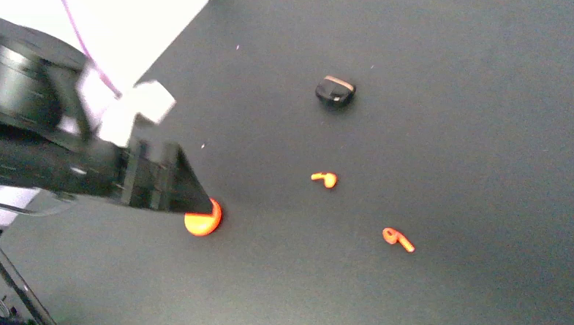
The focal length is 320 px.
### Quick check: how far is the spot at pixel (49, 217) from the spot at pixel (431, 231), in centimeters?
58.0 cm.

### The spot at pixel (33, 171) and the spot at pixel (49, 217): which of them is farther from the lens?
The spot at pixel (49, 217).

### How far away from the viewer does the spot at pixel (419, 125) sit, in centimeters?
39.0 cm.

### Which of the spot at pixel (239, 198) and the spot at pixel (512, 180) is the camera farther from?
The spot at pixel (239, 198).

### What's the depth to the spot at pixel (431, 231), in centimeters?
32.0 cm.

### Compute the depth of the spot at pixel (548, 88) in camera coordinates. Use centimeters.
36.3 cm.

### I need the actual distance from the spot at pixel (419, 125) to the spot at pixel (548, 88), not the on-screen one. Use centimeters.
14.2 cm.

